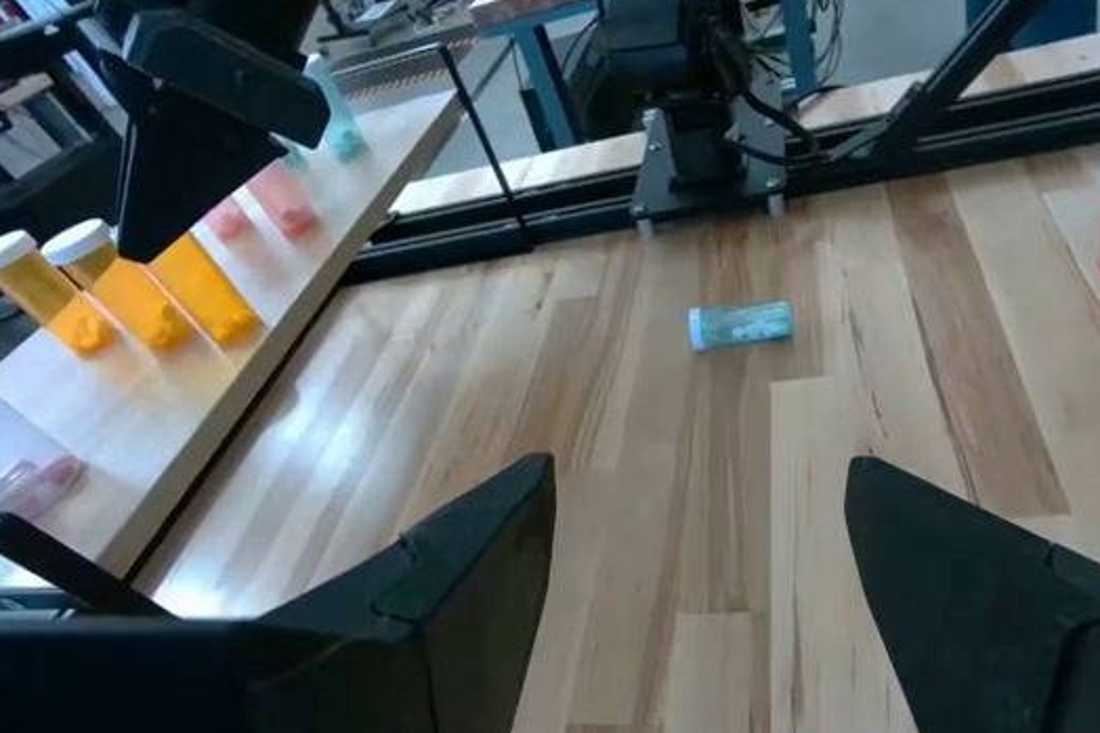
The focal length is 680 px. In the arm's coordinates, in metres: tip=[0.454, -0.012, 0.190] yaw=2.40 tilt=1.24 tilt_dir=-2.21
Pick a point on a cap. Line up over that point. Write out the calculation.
Cap: pixel (87, 236)
Spot straight below the gripper: below the picture
Gap right in the picture ≈ -0.268 m
Gap up in the picture ≈ 0.194 m
Picture right, in the arm's axes = (cos(yaw), sin(yaw)) = (cos(2.40), sin(2.40)) = (-0.737, 0.675)
Picture up, in the arm's axes = (-sin(yaw), cos(yaw)) = (-0.675, -0.737)
Move = gap right × picture right + gap up × picture up = -0.268 × (-0.737, 0.675) + 0.194 × (-0.675, -0.737) = (0.067, -0.324) m
New position = tip + move = (0.454, -0.012) + (0.067, -0.324) = (0.521, -0.336) m
Distance to move = √(0.067² + (-0.324)²) = 0.331 m
Lined up to begin with (within 0.02 m)? 0.331 ≥ 0.02, so no
